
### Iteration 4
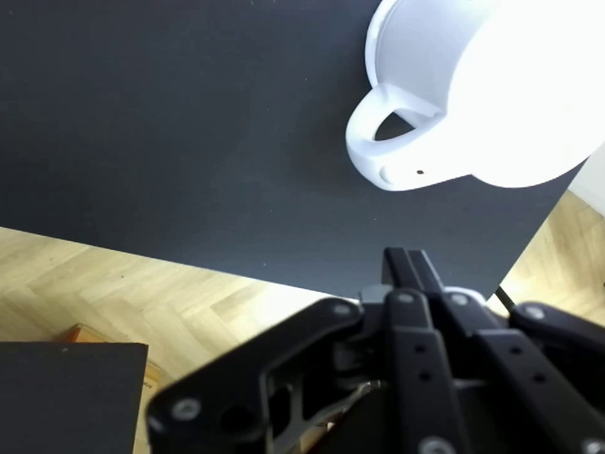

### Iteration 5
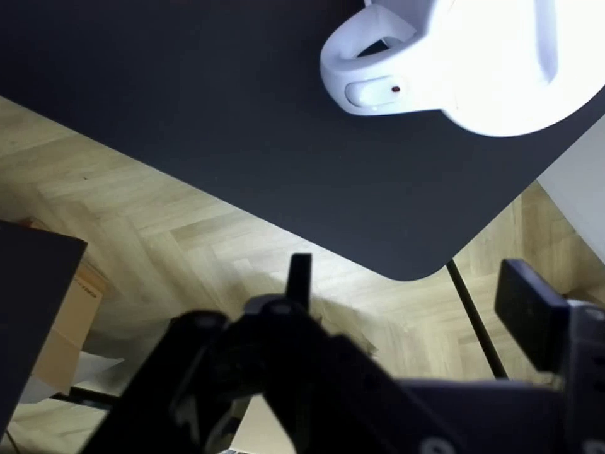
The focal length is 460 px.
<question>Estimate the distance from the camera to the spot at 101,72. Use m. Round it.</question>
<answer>0.43 m</answer>
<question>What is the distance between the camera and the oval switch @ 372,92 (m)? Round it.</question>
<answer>0.27 m</answer>
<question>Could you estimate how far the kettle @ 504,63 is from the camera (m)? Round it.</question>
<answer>0.26 m</answer>
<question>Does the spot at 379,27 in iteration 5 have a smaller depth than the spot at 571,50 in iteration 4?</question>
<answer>Nope</answer>
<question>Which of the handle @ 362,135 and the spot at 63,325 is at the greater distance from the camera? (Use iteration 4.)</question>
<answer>The spot at 63,325</answer>
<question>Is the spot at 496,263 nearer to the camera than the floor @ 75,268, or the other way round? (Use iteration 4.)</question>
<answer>The spot at 496,263</answer>
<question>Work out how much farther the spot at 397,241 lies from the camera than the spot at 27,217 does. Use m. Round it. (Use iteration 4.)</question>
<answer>0.08 m</answer>
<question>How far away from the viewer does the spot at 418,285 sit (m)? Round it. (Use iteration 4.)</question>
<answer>0.14 m</answer>
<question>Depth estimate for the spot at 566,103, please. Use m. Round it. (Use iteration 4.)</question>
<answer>0.29 m</answer>
